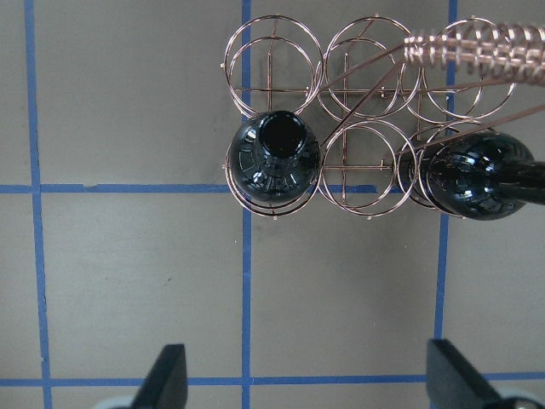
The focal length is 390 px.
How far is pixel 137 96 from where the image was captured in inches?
17.62

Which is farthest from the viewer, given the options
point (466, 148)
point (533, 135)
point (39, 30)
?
point (533, 135)

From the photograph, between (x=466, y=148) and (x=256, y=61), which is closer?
(x=466, y=148)

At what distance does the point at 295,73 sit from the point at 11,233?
380 millimetres

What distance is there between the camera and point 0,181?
45.3cm

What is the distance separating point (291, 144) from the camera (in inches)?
8.12

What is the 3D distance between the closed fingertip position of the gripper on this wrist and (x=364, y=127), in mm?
298

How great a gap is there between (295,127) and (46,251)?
1.293 feet

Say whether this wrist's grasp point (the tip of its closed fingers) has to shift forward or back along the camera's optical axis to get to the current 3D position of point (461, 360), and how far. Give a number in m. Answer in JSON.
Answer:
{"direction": "back", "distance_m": 0.033}

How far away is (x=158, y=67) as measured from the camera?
44.5cm

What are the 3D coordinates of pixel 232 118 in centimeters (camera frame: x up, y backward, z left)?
(9.7, -45.4, 5.1)

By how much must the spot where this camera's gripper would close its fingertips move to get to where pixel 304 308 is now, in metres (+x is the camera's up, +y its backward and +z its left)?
(-0.070, -0.320, -0.022)

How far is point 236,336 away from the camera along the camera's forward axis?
0.48 metres

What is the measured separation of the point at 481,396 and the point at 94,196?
445mm

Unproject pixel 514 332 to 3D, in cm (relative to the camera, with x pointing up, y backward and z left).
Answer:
(-16.4, -49.2, -29.8)

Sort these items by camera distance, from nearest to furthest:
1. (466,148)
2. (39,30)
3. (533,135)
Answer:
(466,148)
(39,30)
(533,135)

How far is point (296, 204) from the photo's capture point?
1.527 ft

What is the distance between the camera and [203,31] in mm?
442

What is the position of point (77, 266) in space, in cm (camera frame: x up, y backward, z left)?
(-7.6, -46.6, 23.8)

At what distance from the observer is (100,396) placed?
483 millimetres

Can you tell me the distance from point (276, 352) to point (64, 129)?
1.189 ft

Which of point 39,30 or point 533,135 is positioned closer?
point 39,30

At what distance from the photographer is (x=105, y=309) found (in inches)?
18.59

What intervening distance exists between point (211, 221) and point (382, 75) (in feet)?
0.86

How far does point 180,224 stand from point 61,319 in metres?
0.18

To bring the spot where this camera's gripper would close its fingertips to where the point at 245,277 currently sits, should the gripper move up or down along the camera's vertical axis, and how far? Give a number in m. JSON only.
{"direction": "down", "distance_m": 0.031}

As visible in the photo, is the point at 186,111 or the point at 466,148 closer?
the point at 466,148
